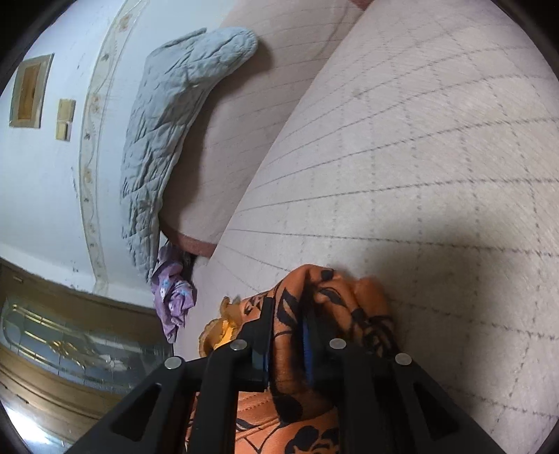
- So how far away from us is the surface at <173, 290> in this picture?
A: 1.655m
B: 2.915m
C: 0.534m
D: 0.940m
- C
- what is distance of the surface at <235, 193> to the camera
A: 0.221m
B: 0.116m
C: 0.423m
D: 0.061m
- C
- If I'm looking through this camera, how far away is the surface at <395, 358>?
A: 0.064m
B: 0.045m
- A
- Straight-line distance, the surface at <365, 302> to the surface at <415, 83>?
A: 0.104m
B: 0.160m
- B
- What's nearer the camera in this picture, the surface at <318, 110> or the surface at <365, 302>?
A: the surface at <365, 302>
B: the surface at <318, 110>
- A
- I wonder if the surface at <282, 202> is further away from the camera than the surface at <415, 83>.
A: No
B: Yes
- B
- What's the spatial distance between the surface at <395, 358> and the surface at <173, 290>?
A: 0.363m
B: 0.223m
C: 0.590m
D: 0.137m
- C
